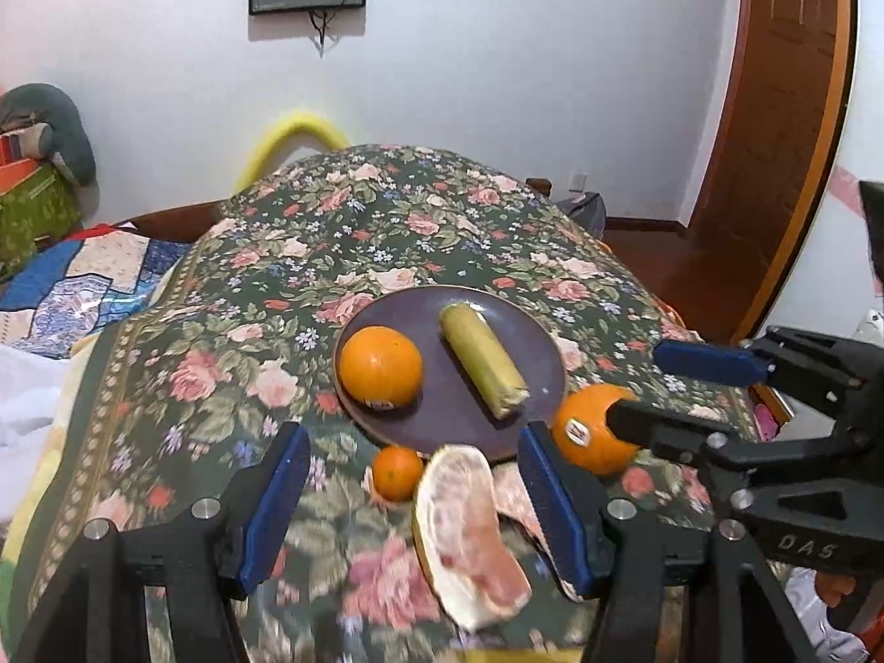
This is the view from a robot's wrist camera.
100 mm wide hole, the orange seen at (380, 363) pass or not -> yes
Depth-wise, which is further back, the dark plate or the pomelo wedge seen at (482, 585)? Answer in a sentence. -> The dark plate, it's more distant.
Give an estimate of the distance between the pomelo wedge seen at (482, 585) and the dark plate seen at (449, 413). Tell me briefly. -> About 141 mm, straight-line.
